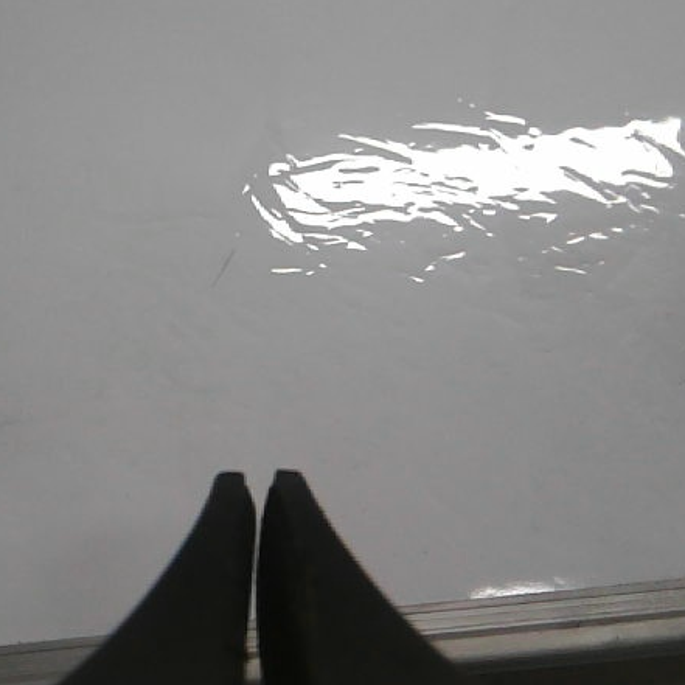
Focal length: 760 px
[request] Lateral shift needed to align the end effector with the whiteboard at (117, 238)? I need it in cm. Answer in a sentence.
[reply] The lateral shift required before the jaws line up with the whiteboard is 5.2 cm to the left.
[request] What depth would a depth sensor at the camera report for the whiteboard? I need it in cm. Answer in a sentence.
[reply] The camera's distance to the whiteboard comes out to 30.2 cm.
